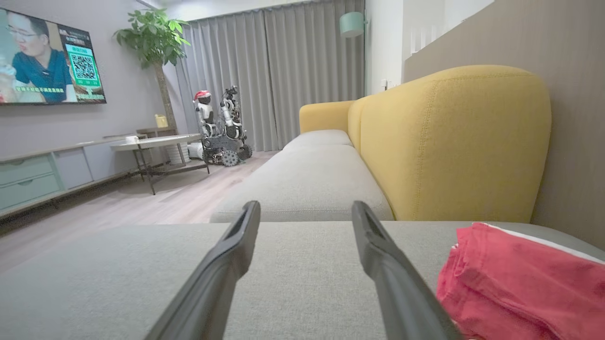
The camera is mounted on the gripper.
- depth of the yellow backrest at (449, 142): 51.9 cm
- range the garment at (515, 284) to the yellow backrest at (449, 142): 39.1 cm
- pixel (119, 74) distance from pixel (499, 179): 362.4 cm
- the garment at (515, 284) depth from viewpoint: 20.6 cm
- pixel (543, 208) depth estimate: 53.4 cm
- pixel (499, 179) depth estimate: 52.7 cm
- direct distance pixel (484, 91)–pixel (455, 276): 46.1 cm
